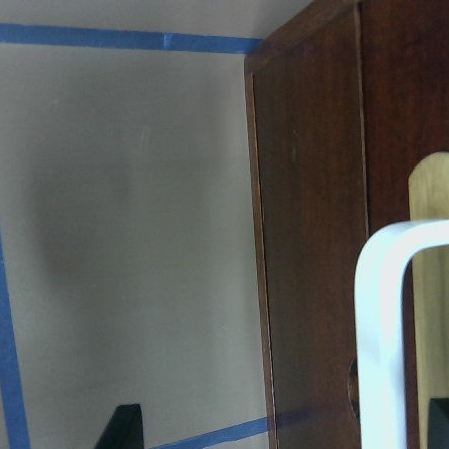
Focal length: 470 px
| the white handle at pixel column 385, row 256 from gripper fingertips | 6.6cm. |
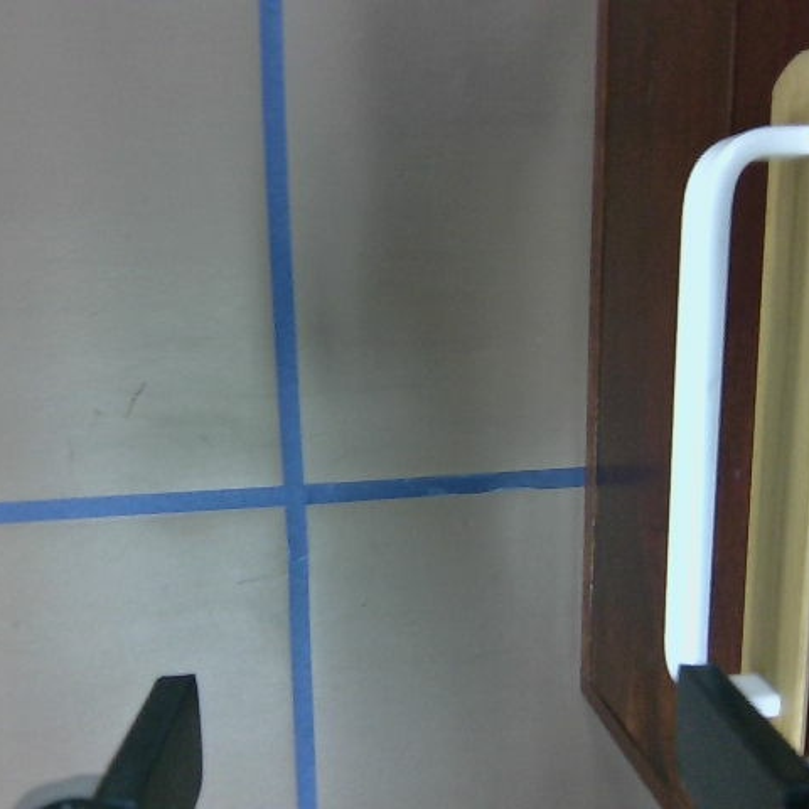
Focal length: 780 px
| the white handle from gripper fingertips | 14.9cm. |
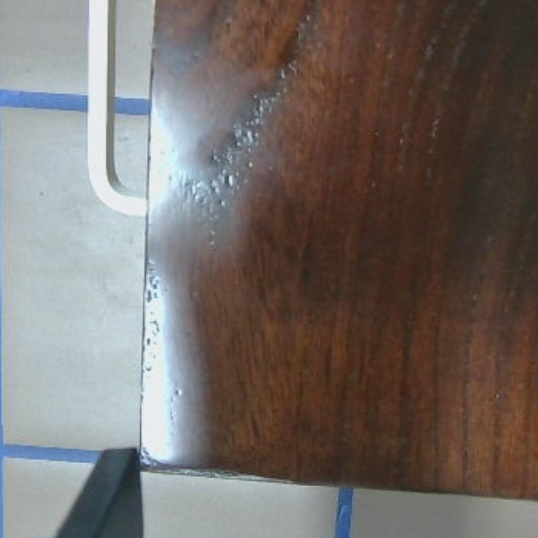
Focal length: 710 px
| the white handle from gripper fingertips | 16.3cm. |
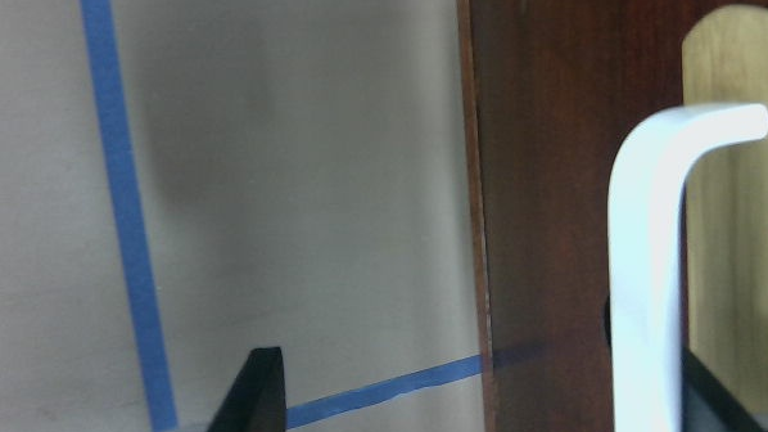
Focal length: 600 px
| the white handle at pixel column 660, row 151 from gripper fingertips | 7.7cm. |
